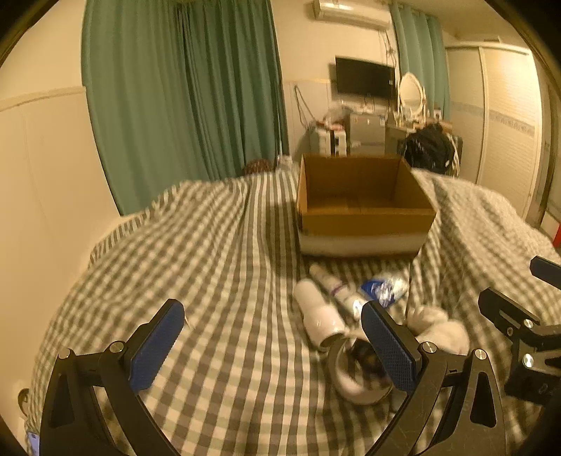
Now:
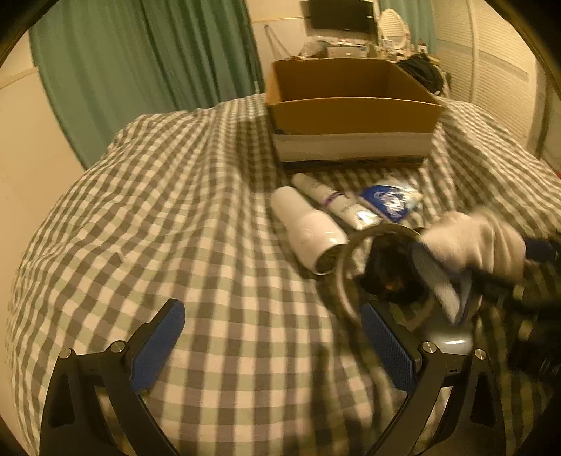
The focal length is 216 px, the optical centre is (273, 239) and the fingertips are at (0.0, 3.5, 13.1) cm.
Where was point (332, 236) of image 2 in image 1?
[334, 326]
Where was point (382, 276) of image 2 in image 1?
[365, 353]
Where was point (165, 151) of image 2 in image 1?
[210, 229]
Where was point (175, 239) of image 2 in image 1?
[223, 311]
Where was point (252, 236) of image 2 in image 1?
[277, 313]
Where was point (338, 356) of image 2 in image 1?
[329, 409]
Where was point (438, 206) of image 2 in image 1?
[422, 295]
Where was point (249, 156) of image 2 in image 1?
[276, 242]
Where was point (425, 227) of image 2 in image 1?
[408, 311]
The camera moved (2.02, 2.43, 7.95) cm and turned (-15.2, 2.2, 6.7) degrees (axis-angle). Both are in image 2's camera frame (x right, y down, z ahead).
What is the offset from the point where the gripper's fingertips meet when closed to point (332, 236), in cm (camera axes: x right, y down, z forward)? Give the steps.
In image 1: (334, 326)
Lens distortion: too large to triangulate
Depth by eye ≈ 16.2 cm
Right of the camera ≈ 4.6 cm
Down from the camera ≈ -0.2 cm
Offset = (right, down, depth) - fingertips = (4.6, -0.2, 16.2) - (0.0, 3.5, 13.1) = (4.6, -3.7, 3.1) cm
Between the fingers? no
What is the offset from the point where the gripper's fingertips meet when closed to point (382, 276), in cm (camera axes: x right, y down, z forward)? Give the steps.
In image 1: (365, 353)
Lens distortion: too large to triangulate
Depth by eye ≈ 15.1 cm
Right of the camera ≈ 8.5 cm
Down from the camera ≈ 2.8 cm
Offset = (right, down, depth) - fingertips = (8.5, 2.8, 15.1) - (0.0, 3.5, 13.1) = (8.5, -0.7, 2.0) cm
Between the fingers? no
